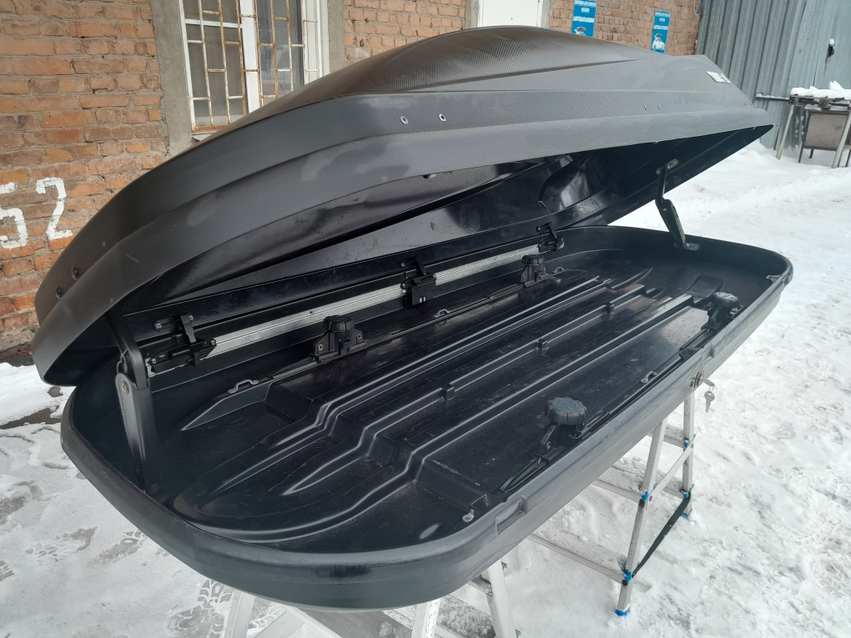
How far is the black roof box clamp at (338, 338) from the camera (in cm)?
148.3
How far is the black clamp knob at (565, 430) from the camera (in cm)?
110.0
